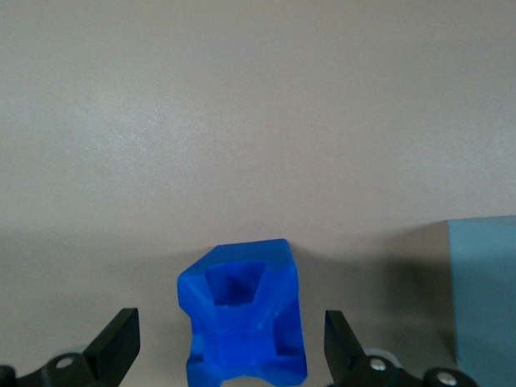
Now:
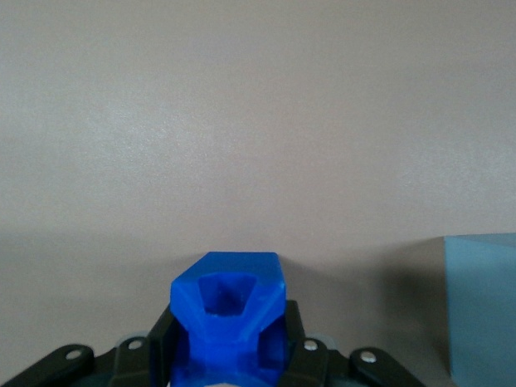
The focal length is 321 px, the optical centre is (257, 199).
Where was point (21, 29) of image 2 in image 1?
[5, 16]
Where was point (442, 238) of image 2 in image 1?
[446, 222]
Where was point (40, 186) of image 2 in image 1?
[30, 179]
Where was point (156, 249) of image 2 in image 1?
[151, 240]
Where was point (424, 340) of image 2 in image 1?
[429, 327]
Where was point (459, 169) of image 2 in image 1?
[462, 150]
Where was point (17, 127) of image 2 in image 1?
[4, 118]
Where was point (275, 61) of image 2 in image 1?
[268, 42]
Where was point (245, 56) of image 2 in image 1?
[238, 39]
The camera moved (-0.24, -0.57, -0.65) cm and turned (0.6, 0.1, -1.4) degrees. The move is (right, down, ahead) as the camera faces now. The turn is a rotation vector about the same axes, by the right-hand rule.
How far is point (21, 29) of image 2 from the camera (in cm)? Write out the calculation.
Match in image 1: (5, 16)
Lens distortion: small
With the camera's turn undone = (5, 16) rotated by (-0.6, -0.1, 1.4) degrees = (10, 14)
Parallax in y = 14 - 29 = -15 px
Pixels from centre = 14 - 199 = -185 px
Depth = (focal length · move down - pixels from centre · move ahead) / parallax = (321 · (-0.57) - (-185) · (-0.65)) / (-15) = (-182.97 - 120.25) / (-15) = -303.22 / (-15) = 20.2 cm
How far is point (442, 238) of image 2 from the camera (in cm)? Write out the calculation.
Match in image 1: (446, 222)
Lens distortion: small
With the camera's turn undone = (446, 222) rotated by (-0.6, -0.1, 1.4) degrees = (445, 230)
Parallax in y = 230 - 238 = -8 px, too small to triangulate
Depth ≈ 19.9 cm
